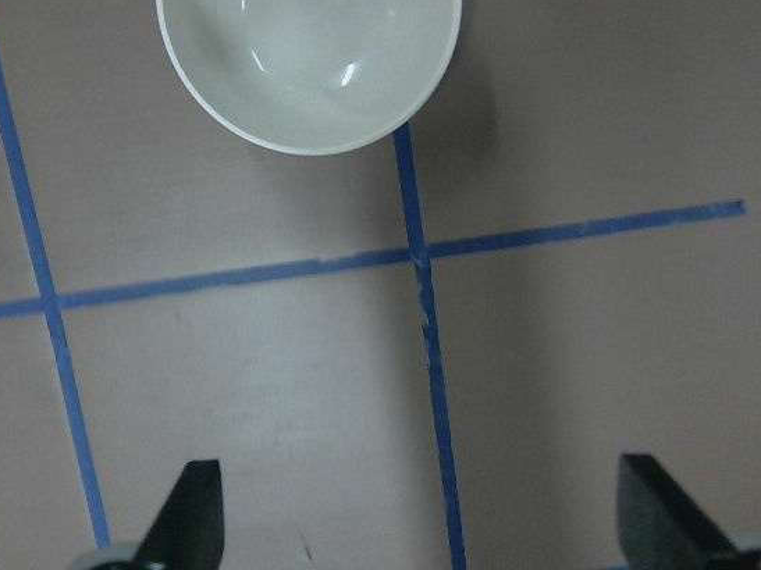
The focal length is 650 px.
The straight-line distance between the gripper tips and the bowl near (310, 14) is 12 inches.
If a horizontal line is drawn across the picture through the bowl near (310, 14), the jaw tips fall below it.
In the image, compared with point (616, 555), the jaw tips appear higher.
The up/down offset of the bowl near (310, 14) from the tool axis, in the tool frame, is 6 inches up.
